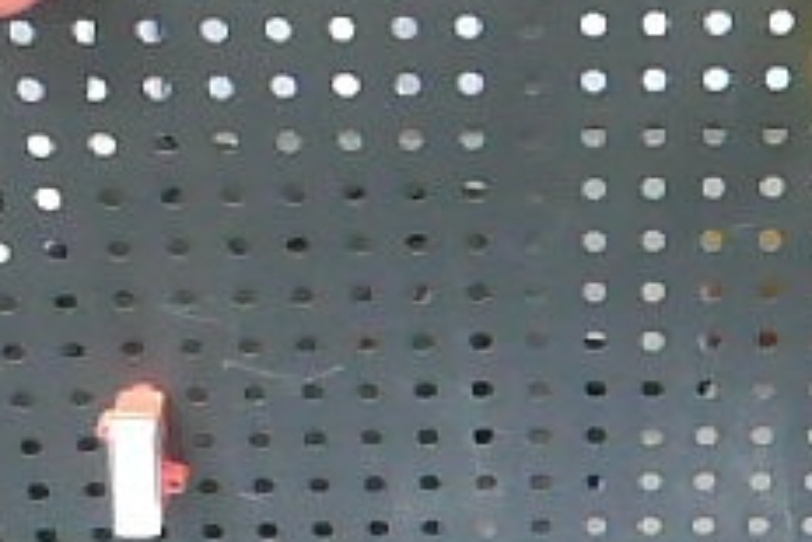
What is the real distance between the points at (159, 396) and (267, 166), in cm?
7.9
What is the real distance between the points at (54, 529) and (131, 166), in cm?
12.3
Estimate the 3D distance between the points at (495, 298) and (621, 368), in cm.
4.1
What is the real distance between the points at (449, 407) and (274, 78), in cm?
10.9
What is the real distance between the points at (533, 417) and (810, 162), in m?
0.11
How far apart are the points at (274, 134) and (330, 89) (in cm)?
2.0
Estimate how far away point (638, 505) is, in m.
0.50
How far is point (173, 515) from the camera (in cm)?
47.8
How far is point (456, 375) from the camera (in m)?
0.48
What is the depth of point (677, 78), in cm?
44.1
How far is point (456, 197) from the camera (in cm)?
45.5
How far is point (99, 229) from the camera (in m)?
0.45
